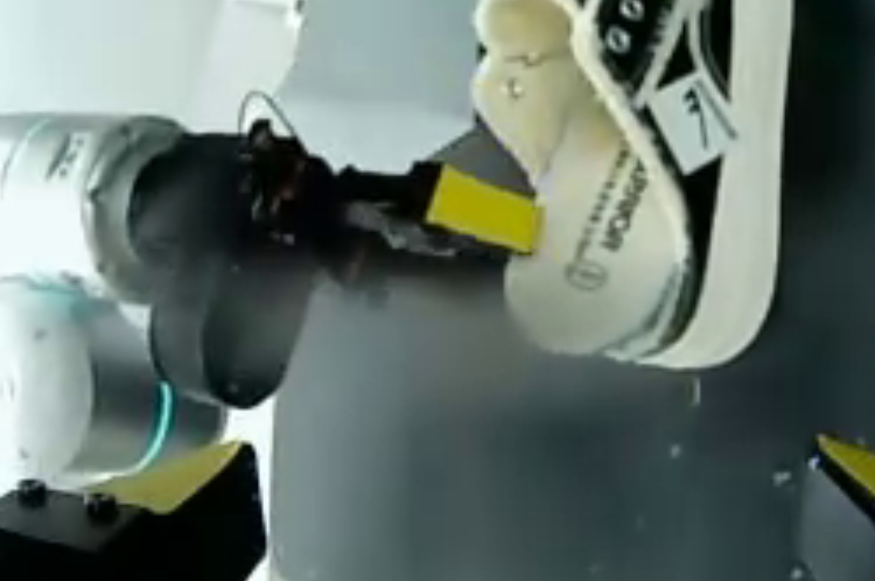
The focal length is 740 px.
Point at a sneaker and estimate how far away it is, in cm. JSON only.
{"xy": [628, 85], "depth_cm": 27.3}
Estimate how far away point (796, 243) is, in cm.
29.0
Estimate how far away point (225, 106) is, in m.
0.793
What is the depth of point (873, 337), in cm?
25.1
